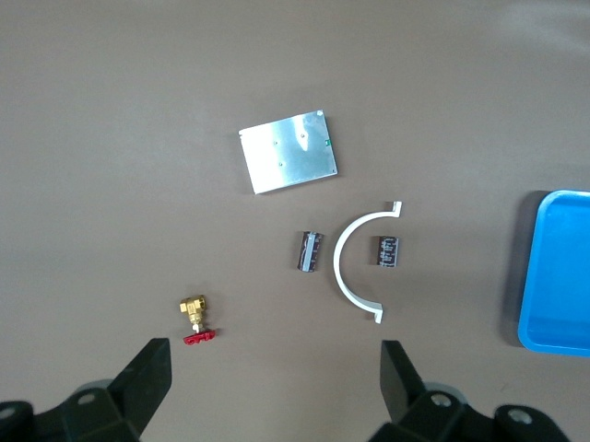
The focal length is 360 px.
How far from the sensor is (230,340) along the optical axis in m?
0.611

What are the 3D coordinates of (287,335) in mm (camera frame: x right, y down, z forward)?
(-18, 189, 609)

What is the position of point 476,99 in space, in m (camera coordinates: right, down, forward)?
(0.284, -0.199, 0.565)

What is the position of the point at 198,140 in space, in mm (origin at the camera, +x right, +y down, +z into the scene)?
(-161, -137, 579)

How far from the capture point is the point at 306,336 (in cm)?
60.9

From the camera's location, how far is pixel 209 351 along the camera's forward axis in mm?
614

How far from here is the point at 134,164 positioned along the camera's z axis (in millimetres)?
585

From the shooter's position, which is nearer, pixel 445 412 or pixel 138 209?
pixel 445 412

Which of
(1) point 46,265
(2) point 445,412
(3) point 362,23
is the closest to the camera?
(2) point 445,412

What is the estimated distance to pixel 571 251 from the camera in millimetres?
584

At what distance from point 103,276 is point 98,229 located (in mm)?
81

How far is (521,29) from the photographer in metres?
0.554

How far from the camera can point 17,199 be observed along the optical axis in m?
0.593

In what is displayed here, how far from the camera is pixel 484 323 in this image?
0.601 metres

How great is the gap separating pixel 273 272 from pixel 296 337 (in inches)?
4.73

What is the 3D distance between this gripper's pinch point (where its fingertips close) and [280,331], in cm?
46.0

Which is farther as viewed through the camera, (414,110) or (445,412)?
(414,110)

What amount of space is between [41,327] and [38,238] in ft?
0.514

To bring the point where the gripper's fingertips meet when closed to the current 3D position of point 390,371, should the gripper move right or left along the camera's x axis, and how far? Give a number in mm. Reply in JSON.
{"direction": "right", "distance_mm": 45}

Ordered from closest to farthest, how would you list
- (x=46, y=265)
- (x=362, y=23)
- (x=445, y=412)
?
(x=445, y=412)
(x=362, y=23)
(x=46, y=265)

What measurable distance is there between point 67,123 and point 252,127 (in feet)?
0.994

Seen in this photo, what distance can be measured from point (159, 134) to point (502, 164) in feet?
1.831

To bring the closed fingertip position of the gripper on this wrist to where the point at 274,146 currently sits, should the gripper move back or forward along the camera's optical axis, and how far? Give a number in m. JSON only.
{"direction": "forward", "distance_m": 0.377}

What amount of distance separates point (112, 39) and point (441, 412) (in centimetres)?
67.3

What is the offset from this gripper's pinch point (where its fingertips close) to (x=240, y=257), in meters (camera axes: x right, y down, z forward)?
(-0.086, -0.008, 0.433)

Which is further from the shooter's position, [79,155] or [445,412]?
[79,155]

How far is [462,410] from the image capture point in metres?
0.101
